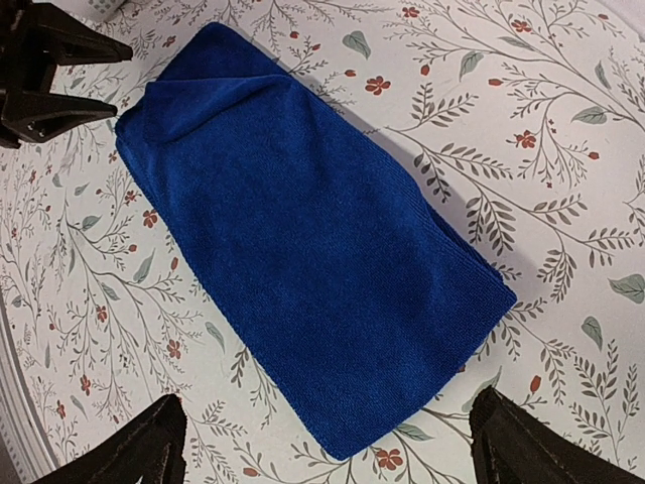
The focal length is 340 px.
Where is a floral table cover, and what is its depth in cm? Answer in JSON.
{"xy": [507, 103], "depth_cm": 19.6}
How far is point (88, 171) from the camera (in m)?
0.289
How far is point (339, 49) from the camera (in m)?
0.237
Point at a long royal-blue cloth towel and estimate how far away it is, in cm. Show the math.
Position in the image: (355, 294)
Edge pixels: (217, 303), (385, 152)
Span in pixels = sqrt((385 - 217)^2 + (303 - 152)^2) = 226 px
True span: about 14.0 cm
Depth = focal length * true span / span in pixels = 340 * 14.0 / 226 = 21.1 cm
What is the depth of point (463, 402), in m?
0.170
